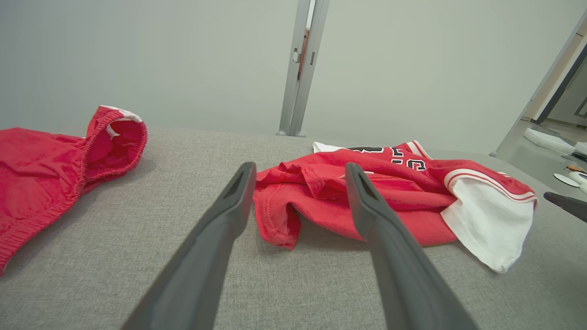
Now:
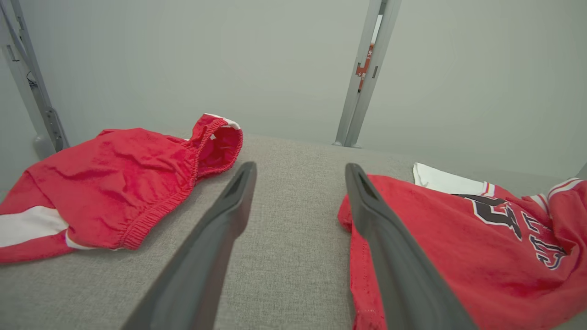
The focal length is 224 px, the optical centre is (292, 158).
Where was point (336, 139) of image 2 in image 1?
[280, 128]
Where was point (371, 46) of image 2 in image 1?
[307, 31]
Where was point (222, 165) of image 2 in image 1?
[125, 165]
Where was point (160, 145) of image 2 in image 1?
[42, 147]
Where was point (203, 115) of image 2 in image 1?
[99, 108]
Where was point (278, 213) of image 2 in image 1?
[189, 214]
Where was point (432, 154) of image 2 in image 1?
[372, 138]
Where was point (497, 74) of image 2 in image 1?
[425, 60]
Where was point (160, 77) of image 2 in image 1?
[70, 67]
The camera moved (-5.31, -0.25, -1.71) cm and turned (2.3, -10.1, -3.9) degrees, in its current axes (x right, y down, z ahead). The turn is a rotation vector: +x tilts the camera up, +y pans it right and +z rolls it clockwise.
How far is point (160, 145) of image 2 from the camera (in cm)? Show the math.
Match in image 1: (42, 147)
Lens distortion: too large to triangulate
Estimated depth: about 29.7 cm
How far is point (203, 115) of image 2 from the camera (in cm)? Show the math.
Match in image 1: (99, 108)
Lens distortion: too large to triangulate
Estimated depth: about 32.5 cm
